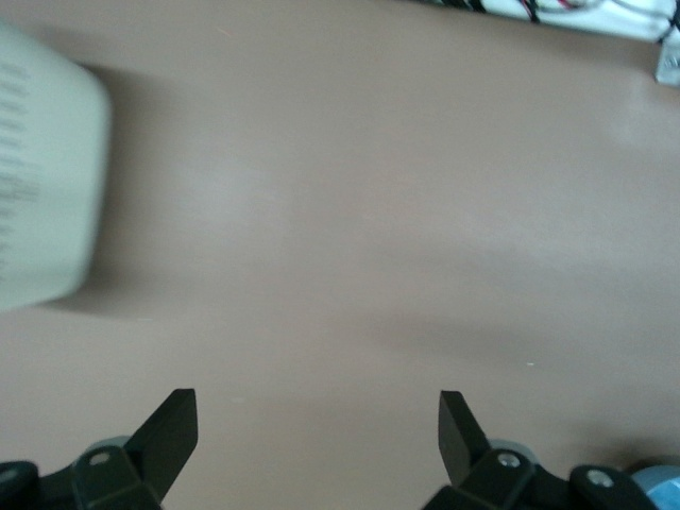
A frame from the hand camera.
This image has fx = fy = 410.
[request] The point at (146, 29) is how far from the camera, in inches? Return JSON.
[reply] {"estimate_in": 17.0}
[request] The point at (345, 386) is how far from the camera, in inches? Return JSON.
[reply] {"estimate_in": 18.2}
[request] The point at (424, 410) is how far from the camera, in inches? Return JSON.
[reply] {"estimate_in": 18.4}
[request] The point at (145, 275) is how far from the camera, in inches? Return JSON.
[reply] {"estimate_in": 17.7}
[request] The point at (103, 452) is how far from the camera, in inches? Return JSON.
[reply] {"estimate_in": 4.3}
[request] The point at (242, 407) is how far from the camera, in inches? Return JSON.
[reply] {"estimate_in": 18.2}
